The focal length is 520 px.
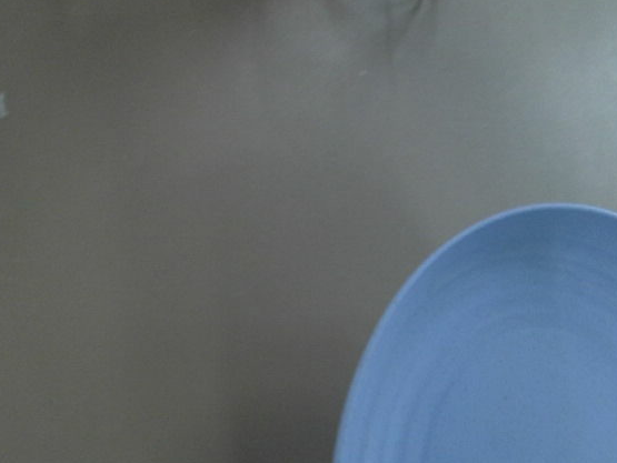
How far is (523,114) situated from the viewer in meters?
0.37

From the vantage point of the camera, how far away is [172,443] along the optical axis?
0.743ft

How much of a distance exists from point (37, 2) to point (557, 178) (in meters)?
0.34

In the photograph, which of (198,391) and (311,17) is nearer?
(198,391)

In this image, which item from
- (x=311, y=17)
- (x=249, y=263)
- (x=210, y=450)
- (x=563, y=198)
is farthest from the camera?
(x=563, y=198)

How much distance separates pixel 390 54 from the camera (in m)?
0.32

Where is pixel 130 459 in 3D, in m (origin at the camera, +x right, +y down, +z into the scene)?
(-0.077, 0.098, 0.218)

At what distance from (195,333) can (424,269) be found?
11.2 centimetres

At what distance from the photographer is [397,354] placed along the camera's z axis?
19.7 cm

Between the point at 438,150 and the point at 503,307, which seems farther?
the point at 438,150

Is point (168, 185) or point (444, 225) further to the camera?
point (444, 225)

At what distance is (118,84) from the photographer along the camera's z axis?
0.24 m

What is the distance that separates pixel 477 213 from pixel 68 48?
0.25 meters

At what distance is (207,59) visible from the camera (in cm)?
26.6

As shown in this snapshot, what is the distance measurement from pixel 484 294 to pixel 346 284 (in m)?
0.09

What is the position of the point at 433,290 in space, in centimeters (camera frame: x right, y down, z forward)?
(4.9, 2.3, 20.3)

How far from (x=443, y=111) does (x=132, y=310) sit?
0.23 meters

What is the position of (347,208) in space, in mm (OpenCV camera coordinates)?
(22, -13, 291)

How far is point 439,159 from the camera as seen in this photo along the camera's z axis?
12.95 inches

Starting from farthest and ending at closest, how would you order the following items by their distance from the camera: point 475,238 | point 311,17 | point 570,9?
point 570,9 > point 311,17 > point 475,238

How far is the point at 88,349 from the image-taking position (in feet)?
0.72

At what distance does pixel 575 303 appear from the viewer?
228 millimetres

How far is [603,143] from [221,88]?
306 millimetres
